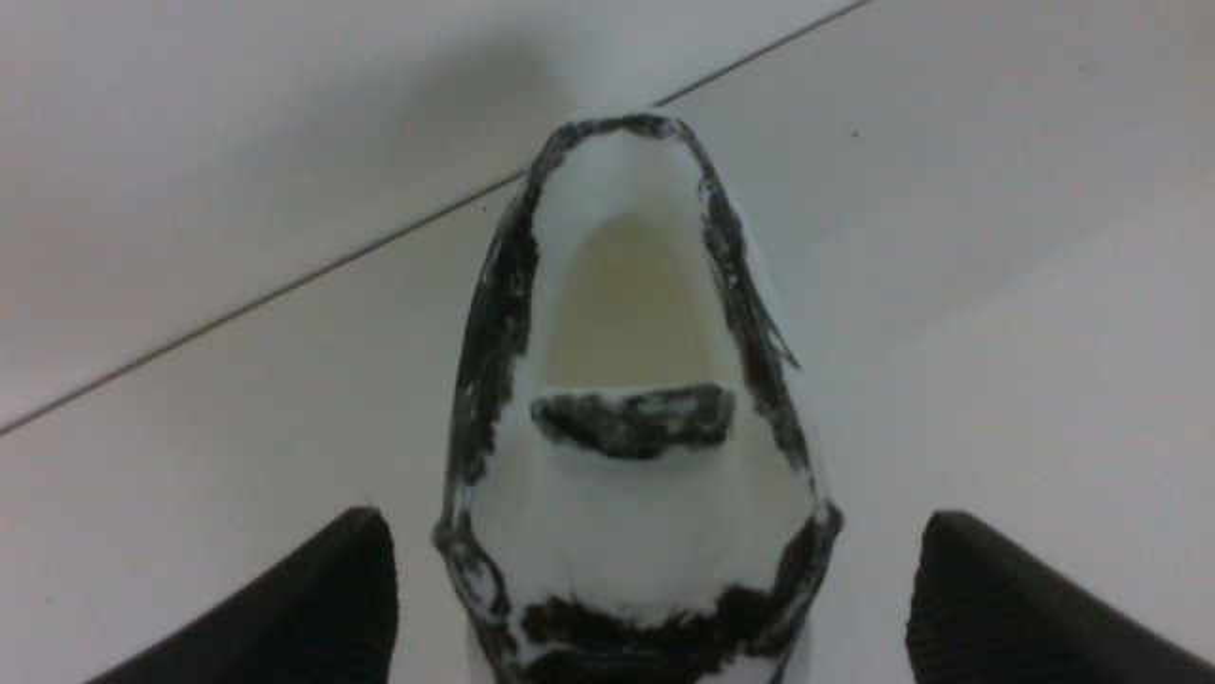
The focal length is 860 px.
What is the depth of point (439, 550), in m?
0.180
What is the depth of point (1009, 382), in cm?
18.3
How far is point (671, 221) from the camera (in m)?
0.123
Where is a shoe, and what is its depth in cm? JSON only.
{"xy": [636, 411], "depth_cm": 9.9}
